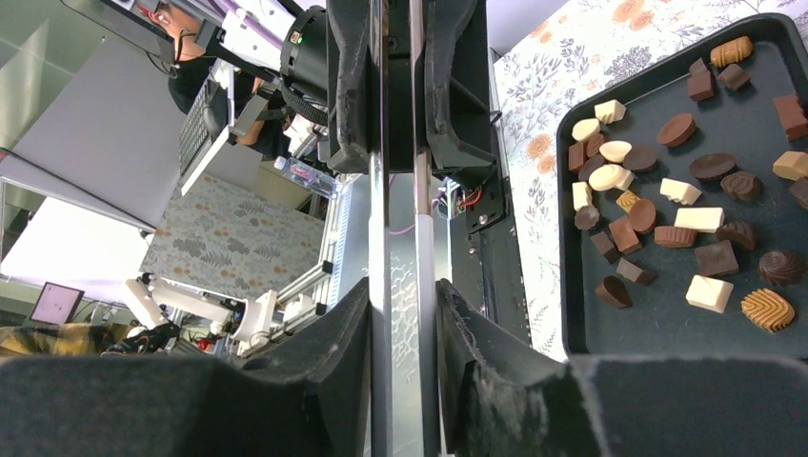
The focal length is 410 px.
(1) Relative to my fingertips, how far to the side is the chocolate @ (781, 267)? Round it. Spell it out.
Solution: eleven inches to the right
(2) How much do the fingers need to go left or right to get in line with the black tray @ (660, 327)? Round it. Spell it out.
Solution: nine inches to the right
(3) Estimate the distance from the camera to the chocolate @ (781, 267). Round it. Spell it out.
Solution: twelve inches
